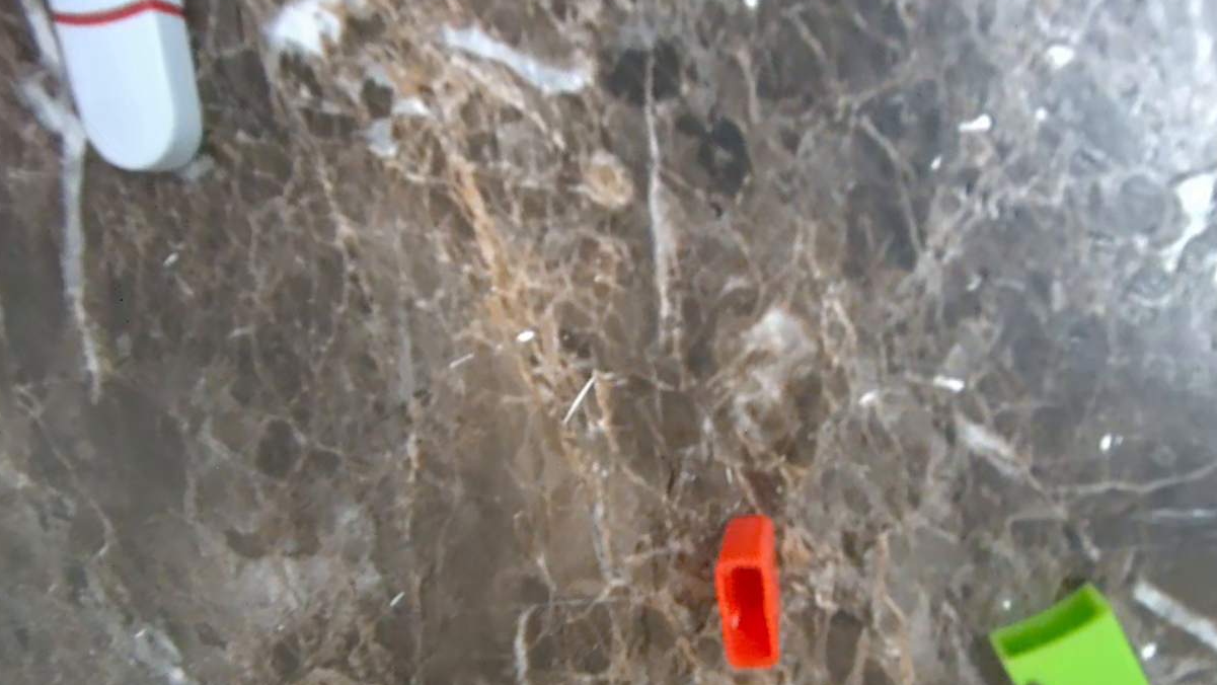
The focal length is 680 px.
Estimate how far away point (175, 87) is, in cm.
10.9
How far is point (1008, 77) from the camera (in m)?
0.10
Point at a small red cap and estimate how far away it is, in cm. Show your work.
Location: (749, 595)
Edge pixels: (747, 515), (747, 669)
Size in the image = 669 - 515 = 154 px
Physical size ≈ 2.5 cm
Distance = focal length × physical size / size in the image = 680 × 2.5 / 154 = 11.0 cm
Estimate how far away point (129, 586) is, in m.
0.14
